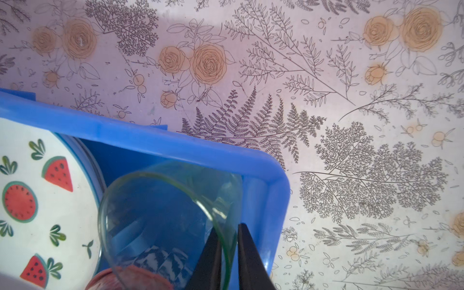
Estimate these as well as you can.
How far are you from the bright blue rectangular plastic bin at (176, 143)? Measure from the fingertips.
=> Distance is 57 millimetres.
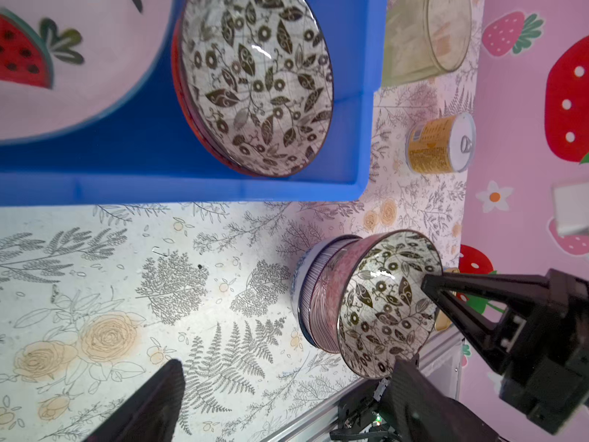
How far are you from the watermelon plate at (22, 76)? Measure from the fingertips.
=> Distance is 194 millimetres.
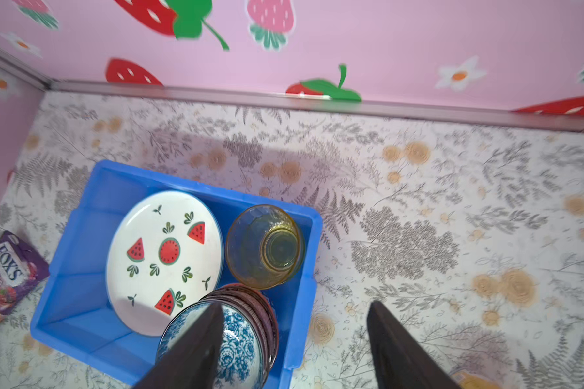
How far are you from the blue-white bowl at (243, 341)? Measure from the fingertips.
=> Distance is 183 millimetres.
